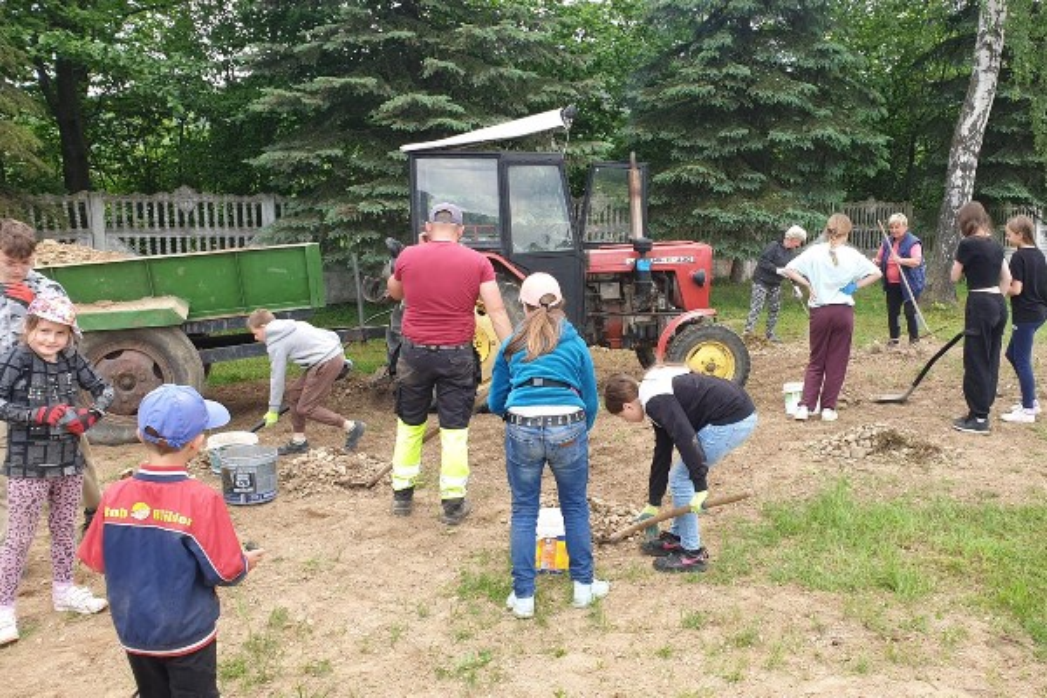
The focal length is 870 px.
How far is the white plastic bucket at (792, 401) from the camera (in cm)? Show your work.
Edges: (793, 381), (789, 416)
Real size ~ 30.0 cm
Apparent size = sqrt((793 - 789)**2 + (416 - 381)**2) = 35 px
Depth = focal length * real size / apparent size = 870 * 30.0 / 35 = 745.7 cm
